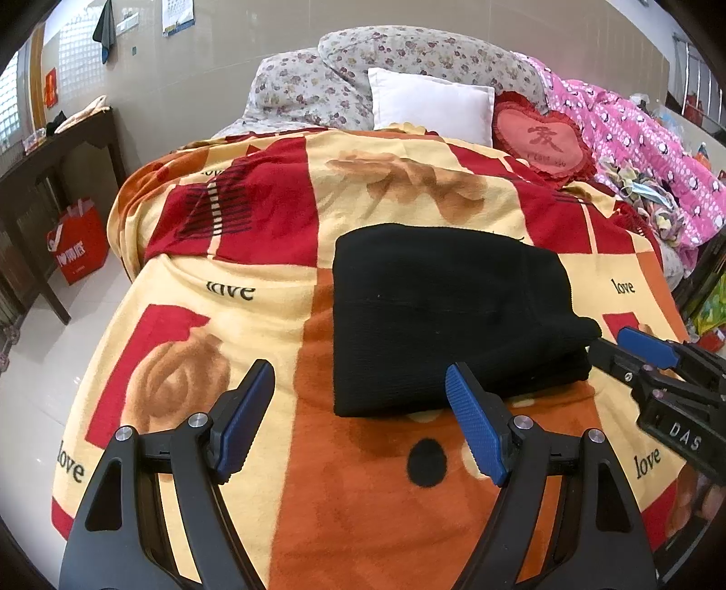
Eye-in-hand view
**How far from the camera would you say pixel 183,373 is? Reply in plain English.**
18.4 centimetres.

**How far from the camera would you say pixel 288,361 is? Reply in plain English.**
19.6 centimetres.

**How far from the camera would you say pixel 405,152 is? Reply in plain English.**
39.2 centimetres.

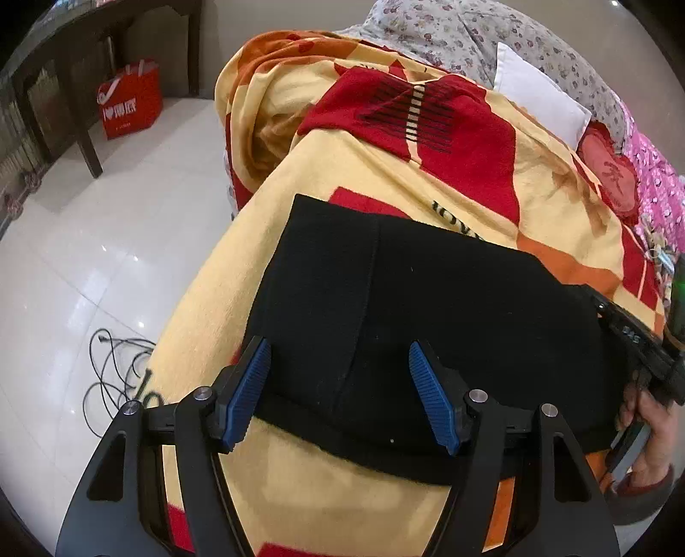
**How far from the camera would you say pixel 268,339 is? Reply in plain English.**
11.1 centimetres.

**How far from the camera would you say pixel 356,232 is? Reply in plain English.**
14.0 centimetres.

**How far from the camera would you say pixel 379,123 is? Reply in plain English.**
24.1 centimetres.

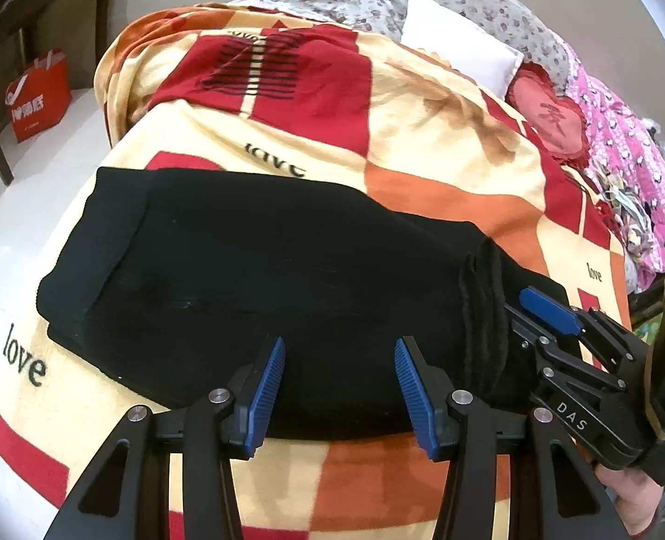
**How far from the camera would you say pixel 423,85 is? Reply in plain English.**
25.9 centimetres.

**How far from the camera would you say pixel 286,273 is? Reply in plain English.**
14.7 centimetres.

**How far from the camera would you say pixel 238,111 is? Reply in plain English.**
23.3 centimetres.

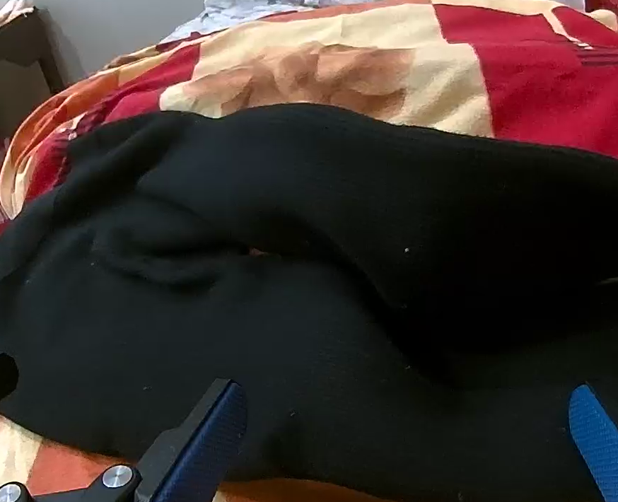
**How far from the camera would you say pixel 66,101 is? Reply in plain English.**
57.8 centimetres.

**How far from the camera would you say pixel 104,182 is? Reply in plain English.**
33.9 centimetres.

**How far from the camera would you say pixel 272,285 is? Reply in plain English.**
20.1 centimetres.

